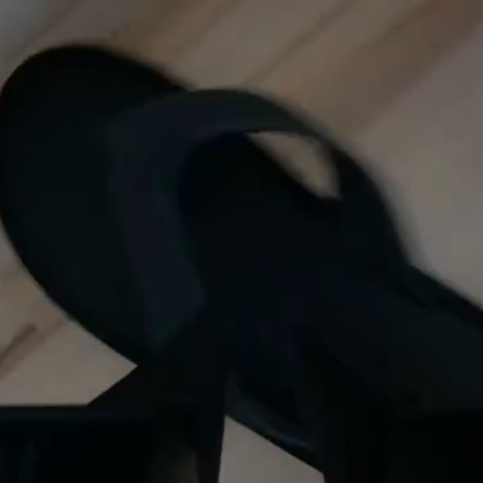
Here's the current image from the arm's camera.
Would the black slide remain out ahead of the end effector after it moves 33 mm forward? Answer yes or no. yes
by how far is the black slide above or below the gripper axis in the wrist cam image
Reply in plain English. Offset is 2 mm up.
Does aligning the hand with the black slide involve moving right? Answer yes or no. no
